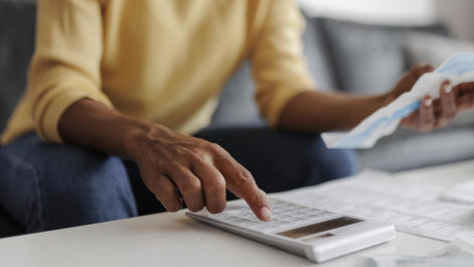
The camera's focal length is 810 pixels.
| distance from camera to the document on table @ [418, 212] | 29.3in. |
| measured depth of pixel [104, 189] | 31.2in. |
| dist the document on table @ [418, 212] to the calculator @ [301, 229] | 5.3in. |
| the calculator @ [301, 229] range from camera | 26.2in. |
